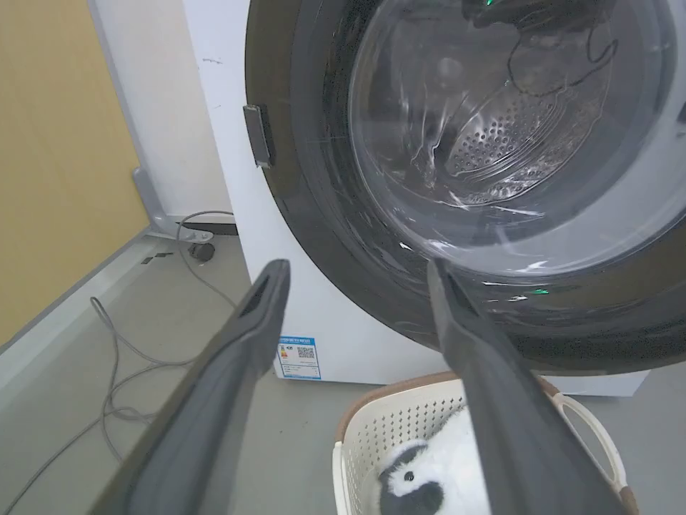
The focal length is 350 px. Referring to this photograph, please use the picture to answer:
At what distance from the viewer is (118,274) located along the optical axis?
3.275ft

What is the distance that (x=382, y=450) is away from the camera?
49.9 cm

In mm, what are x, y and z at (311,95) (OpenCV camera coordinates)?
(-31, -159, 339)

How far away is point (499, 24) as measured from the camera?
31.5cm

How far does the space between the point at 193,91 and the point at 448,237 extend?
31.13 inches

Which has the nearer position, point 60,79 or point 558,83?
point 558,83

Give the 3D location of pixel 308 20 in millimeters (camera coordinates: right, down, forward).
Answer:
(-31, -208, 299)

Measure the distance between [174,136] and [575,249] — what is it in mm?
995

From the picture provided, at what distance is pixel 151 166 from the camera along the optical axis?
3.431 ft

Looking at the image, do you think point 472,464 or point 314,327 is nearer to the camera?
point 472,464

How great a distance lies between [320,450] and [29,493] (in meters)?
0.46

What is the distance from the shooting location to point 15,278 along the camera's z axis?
2.384 ft

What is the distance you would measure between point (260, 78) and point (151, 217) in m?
0.88

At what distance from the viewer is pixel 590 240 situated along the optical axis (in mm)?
400

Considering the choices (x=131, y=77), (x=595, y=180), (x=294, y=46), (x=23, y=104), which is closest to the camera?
(x=294, y=46)

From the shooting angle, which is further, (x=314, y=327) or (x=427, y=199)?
(x=314, y=327)

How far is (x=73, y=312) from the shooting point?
86.9cm

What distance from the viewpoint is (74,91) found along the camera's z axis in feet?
2.62

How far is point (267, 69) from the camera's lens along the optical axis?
319 millimetres

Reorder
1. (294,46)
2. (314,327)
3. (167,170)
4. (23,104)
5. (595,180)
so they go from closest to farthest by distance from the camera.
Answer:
(294,46) < (595,180) < (314,327) < (23,104) < (167,170)

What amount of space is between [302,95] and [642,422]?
0.72 metres

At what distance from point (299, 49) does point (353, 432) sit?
1.427ft

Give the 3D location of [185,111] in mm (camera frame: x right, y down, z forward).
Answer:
(-416, -385, 925)
